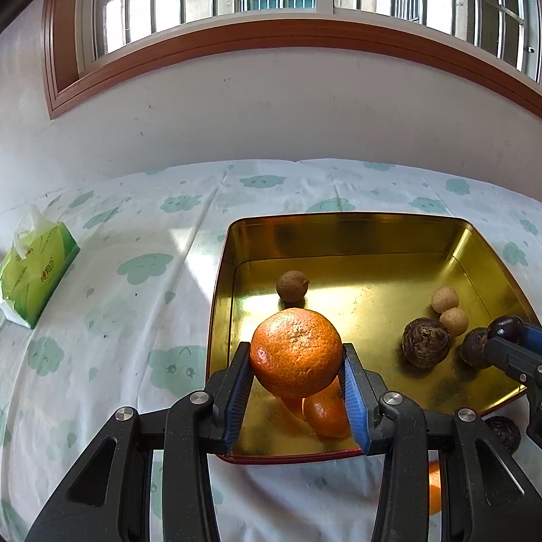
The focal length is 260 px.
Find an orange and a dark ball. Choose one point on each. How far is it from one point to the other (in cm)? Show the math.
Orange: pixel (297, 347), depth ≈ 10.1 cm
Dark ball: pixel (426, 339), depth ≈ 15.9 cm
Gap in the image plane ≈ 9.2 cm
Depth gap = 15.9 - 10.1 = 5.8 cm
Distance = √(gap in the image plane² + depth gap²) = √(9.2² + 5.8²) = 10.9 cm
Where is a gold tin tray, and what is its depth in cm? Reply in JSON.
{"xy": [373, 269], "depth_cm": 23.7}
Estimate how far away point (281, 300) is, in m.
0.21
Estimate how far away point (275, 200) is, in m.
0.32
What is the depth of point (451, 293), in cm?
18.9
